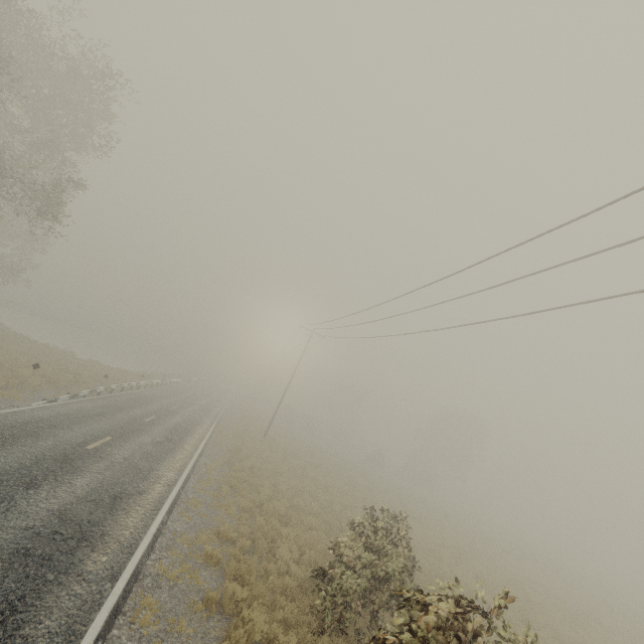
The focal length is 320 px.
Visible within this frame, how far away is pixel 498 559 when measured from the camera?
23281 millimetres

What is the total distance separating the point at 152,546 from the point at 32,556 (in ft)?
9.23

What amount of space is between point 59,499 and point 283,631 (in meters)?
6.60

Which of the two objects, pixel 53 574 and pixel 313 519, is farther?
pixel 313 519

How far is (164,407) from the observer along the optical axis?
2559 cm

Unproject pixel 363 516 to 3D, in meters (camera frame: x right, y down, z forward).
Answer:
(1.56, 7.28, 12.04)

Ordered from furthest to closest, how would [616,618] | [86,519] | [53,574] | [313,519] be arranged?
[616,618] → [313,519] → [86,519] → [53,574]

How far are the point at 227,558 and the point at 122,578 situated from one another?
3.43 metres

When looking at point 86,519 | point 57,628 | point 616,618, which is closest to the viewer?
point 57,628

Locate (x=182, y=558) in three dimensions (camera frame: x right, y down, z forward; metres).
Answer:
(-3.66, 6.22, 8.45)

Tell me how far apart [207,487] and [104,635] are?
29.3 ft

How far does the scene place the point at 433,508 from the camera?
34594 millimetres

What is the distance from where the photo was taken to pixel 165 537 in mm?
9234

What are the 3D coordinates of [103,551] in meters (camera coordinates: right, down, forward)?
(-5.00, 5.26, 7.36)

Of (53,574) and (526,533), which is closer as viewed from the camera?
(53,574)

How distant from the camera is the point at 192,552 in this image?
30.0ft

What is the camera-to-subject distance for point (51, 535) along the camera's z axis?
7094 mm

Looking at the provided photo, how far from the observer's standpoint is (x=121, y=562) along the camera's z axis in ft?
24.0

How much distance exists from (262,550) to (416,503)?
2864 cm

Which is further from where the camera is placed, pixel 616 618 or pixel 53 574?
pixel 616 618
